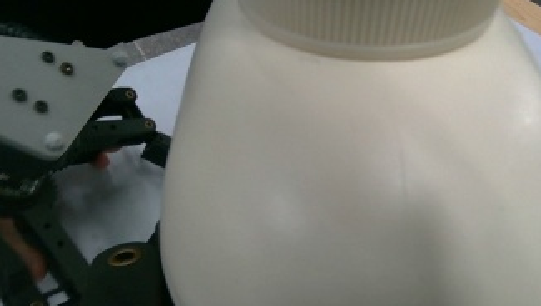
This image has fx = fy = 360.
Input: Range to the point at column 213, row 210 (cm)? Answer in a sentence.
Output: The distance from the camera to the point at column 213, row 210 is 6.5 cm.
Input: Range to the point at column 4, row 97 (cm)? Answer in a sentence.
Output: The distance from the camera to the point at column 4, row 97 is 13.7 cm.
Input: Range to the point at column 237, row 250 (cm)? Answer in a sentence.
Output: The distance from the camera to the point at column 237, row 250 is 6.1 cm.
